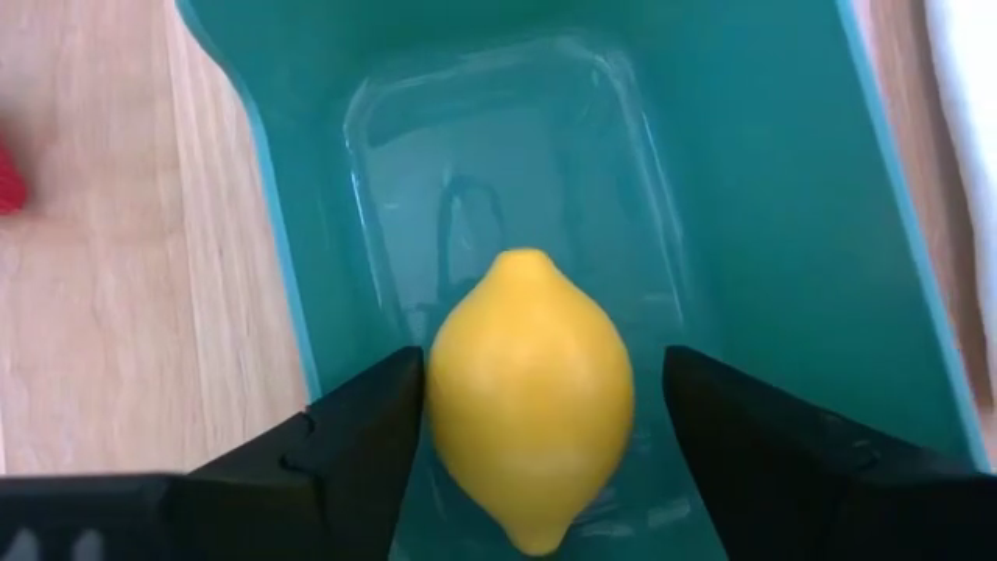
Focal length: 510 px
Hey, how wide's the yellow lemon? -> 0.04 meters
I'm wondering how far the yellow lemon near (530, 396) is from the tupperware near (748, 186). -> 0.07 meters
